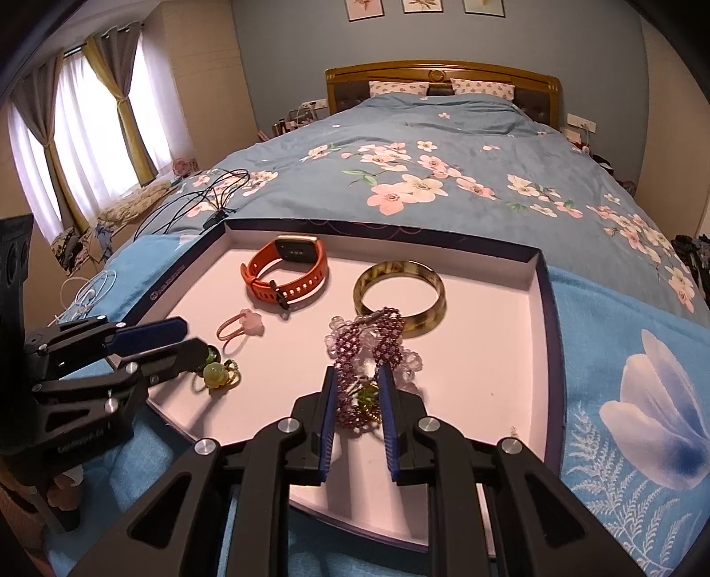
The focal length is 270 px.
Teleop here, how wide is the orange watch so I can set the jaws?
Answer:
Approximately 6.5 cm
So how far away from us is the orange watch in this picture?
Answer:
Approximately 21.8 cm
